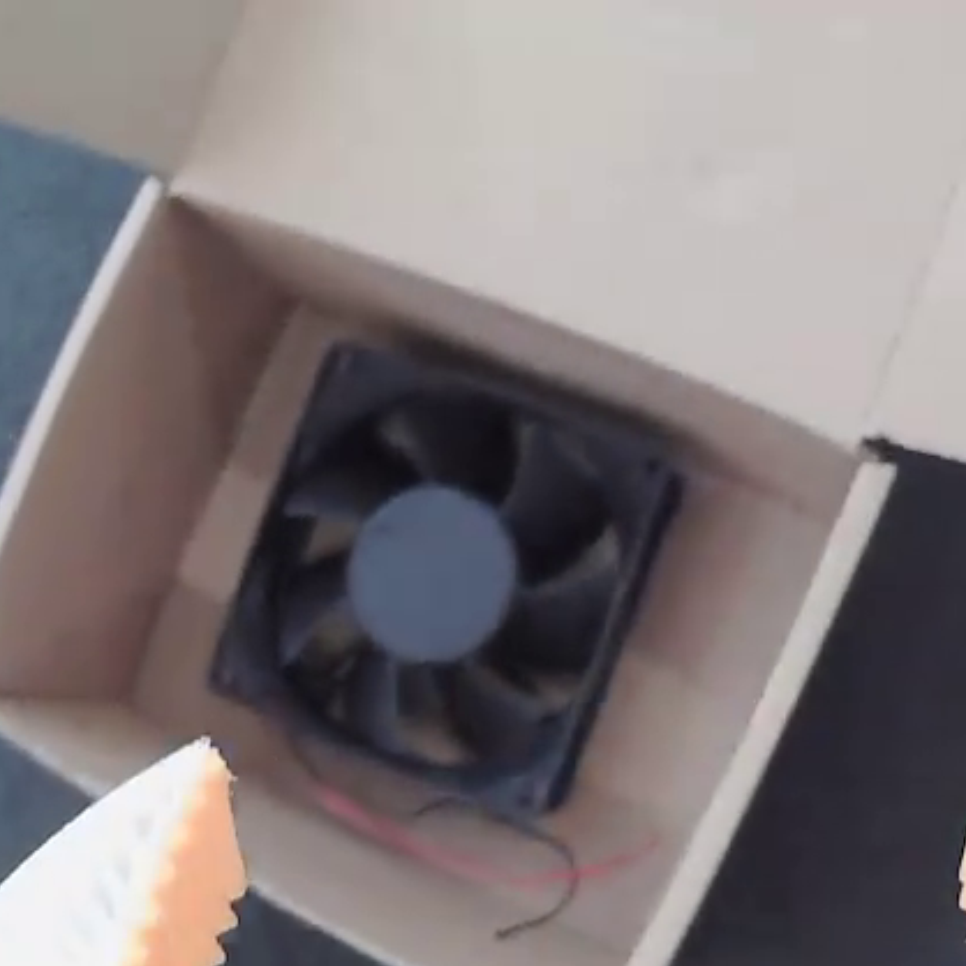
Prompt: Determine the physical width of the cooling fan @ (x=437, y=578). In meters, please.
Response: 0.094 meters.

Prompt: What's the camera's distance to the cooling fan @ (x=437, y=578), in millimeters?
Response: 302 millimeters.

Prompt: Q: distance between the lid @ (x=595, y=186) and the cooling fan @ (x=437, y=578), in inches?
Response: 4.2 inches.

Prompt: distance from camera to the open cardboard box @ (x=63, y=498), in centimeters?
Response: 27.6 centimeters.

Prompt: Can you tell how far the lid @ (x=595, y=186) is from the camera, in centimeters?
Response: 24.0 centimeters.

